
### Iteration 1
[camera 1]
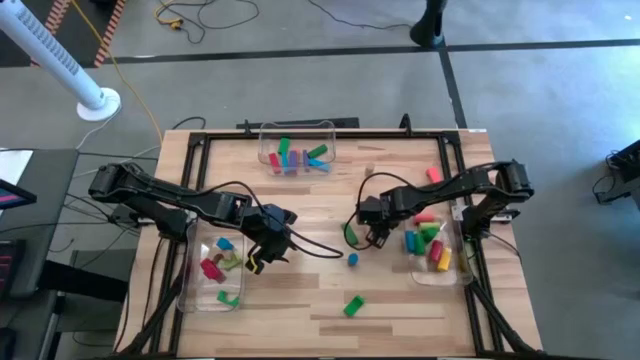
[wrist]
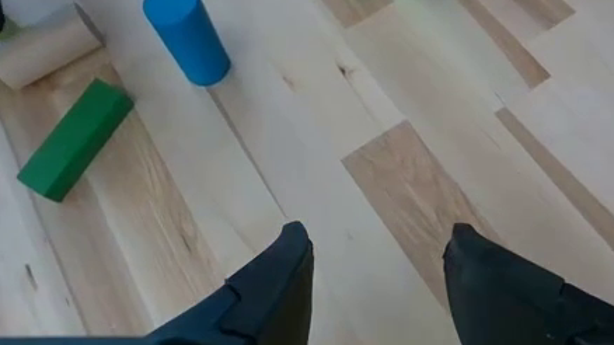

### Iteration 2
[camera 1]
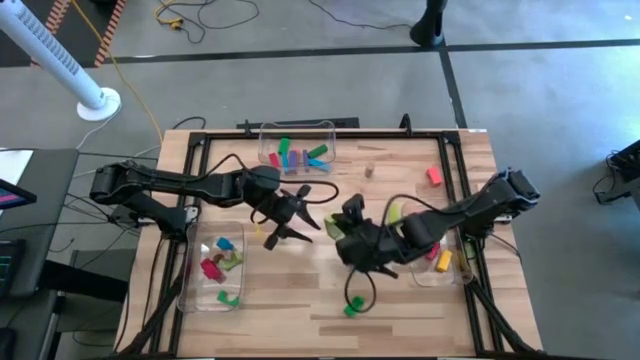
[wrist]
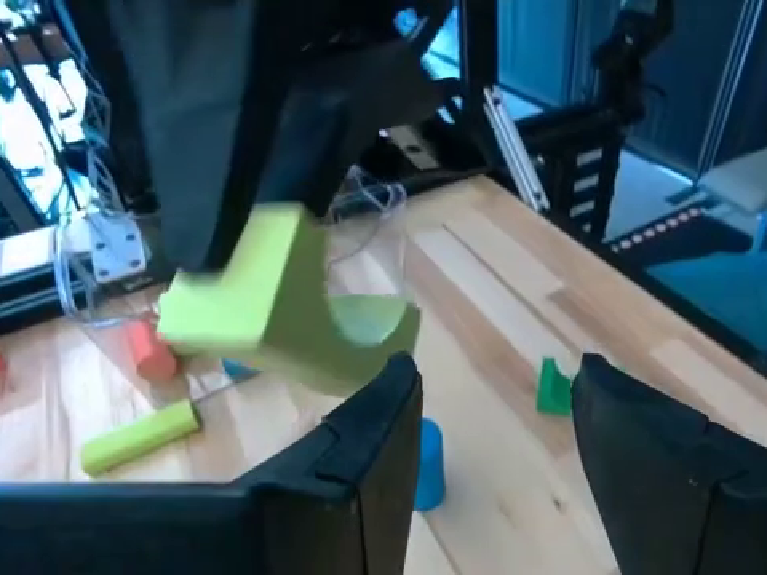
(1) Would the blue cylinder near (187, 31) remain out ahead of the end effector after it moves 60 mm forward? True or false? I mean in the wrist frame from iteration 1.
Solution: True.
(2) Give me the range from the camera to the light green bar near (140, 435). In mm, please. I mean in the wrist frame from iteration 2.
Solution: 366 mm.
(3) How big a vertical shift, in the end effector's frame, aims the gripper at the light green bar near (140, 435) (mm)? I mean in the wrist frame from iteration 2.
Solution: 165 mm down.
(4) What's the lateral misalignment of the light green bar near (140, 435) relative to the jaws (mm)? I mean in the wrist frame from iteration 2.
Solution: 229 mm left.
